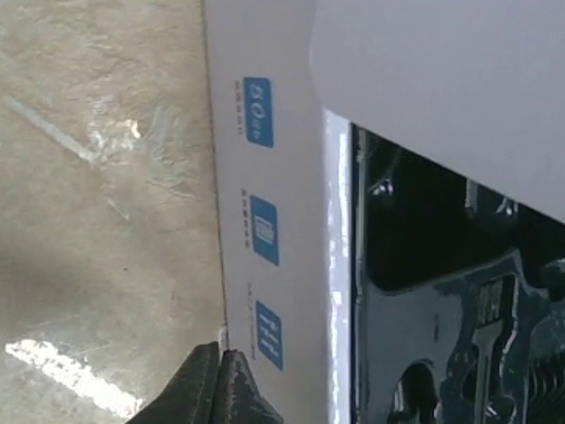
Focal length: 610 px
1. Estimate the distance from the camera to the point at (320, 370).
13.8 cm, roughly.
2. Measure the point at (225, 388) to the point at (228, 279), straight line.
Best guess: 7.0 cm.
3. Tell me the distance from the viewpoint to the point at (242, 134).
Around 15.3 cm.
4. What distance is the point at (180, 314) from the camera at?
About 18.1 cm.
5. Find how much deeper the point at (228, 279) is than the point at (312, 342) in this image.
Around 4.2 cm deeper.
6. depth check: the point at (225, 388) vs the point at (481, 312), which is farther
The point at (481, 312) is farther.
